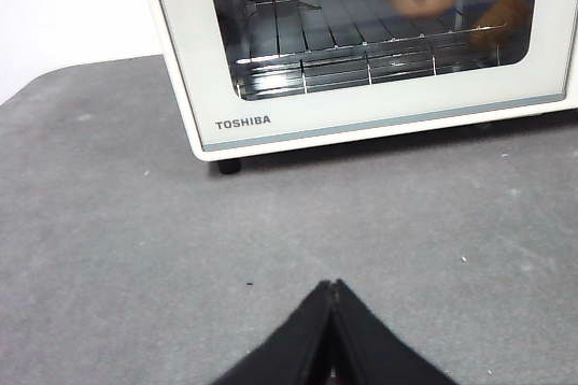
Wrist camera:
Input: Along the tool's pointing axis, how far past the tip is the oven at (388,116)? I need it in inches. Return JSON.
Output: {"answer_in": 11.1}
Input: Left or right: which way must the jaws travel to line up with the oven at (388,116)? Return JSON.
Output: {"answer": "right"}
